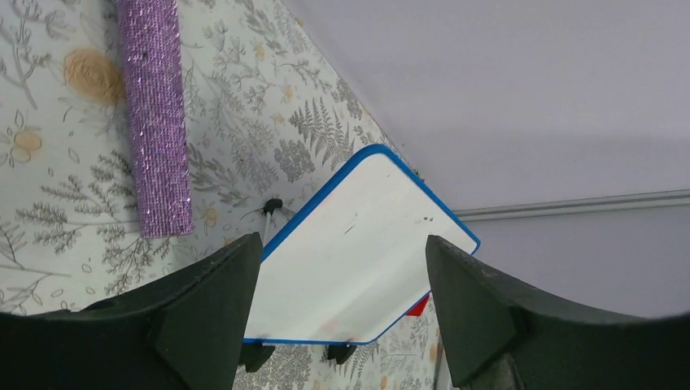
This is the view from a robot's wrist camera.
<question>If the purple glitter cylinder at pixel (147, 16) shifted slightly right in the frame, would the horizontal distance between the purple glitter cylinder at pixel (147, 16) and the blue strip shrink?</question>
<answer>Yes</answer>
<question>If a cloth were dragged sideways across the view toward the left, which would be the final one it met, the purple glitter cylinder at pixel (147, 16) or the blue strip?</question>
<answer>The purple glitter cylinder</answer>
